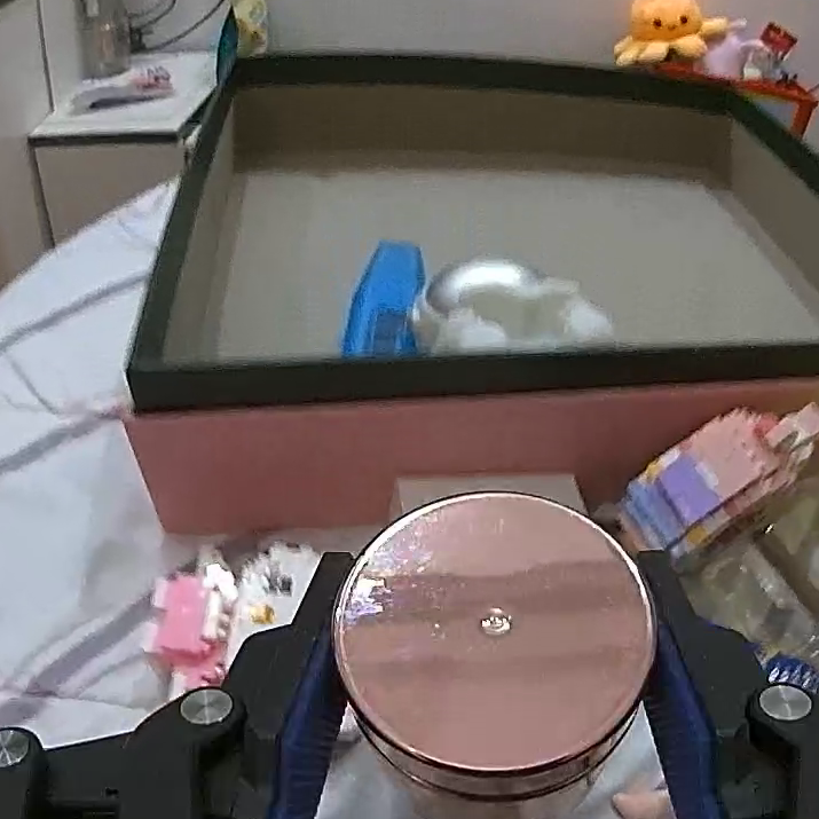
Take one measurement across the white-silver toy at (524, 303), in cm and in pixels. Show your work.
True size: about 5.0 cm
Endpoints: (414, 309), (589, 301)
Size in pixels = sqrt((589 - 414)^2 + (309 - 301)^2) = 175 px
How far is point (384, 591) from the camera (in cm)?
9.5
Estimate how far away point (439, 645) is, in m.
0.089
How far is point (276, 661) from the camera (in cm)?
8.7
